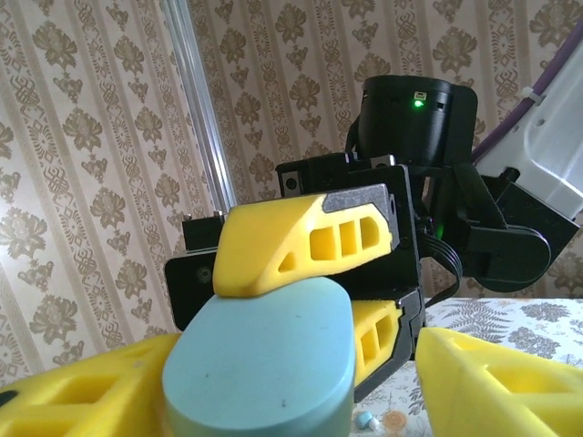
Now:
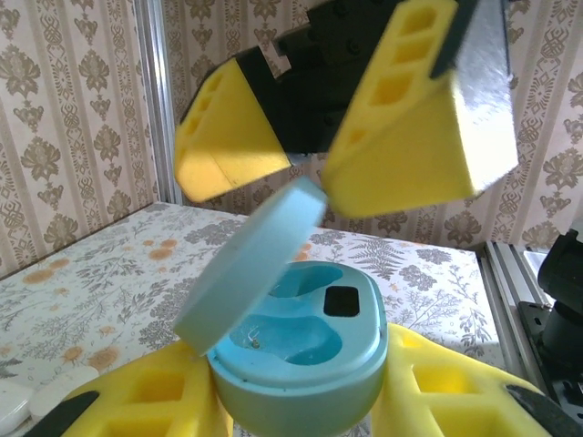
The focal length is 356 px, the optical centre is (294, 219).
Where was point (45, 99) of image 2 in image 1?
[130, 225]
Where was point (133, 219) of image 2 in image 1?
hidden
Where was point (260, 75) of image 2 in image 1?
moved
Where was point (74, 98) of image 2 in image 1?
[153, 218]
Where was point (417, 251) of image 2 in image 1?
[523, 309]
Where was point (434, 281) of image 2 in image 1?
[557, 345]
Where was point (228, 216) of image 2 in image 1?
hidden
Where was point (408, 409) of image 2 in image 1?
on the gripper
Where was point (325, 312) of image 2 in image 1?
moved
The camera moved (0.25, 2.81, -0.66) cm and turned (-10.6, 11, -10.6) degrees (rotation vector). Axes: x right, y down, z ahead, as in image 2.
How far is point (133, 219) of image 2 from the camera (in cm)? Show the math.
In image 1: hidden, so can't triangulate
Depth by eye ≈ 75.6 cm
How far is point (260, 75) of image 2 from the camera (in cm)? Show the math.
In image 1: it moved, so can't triangulate
Depth by eye ≈ 16.7 cm
